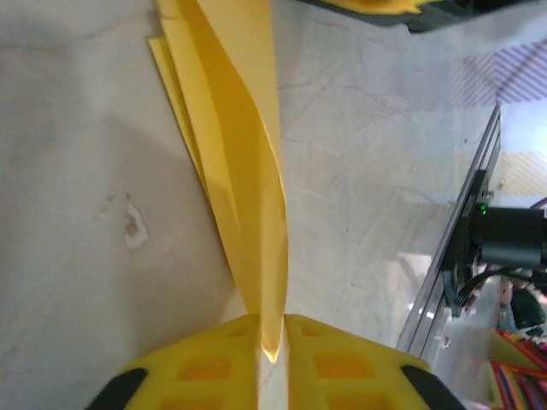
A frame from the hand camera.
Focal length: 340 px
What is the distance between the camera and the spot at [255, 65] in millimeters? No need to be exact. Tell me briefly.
The spot at [255, 65] sits about 86 millimetres away.
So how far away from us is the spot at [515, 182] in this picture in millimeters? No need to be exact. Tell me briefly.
Close to 612 millimetres.
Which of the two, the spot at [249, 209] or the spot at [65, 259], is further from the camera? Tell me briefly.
The spot at [249, 209], I'd say.
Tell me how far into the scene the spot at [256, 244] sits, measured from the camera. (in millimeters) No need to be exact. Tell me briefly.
Looks like 92 millimetres.
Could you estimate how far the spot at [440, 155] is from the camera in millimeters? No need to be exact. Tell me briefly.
It's 272 millimetres away.
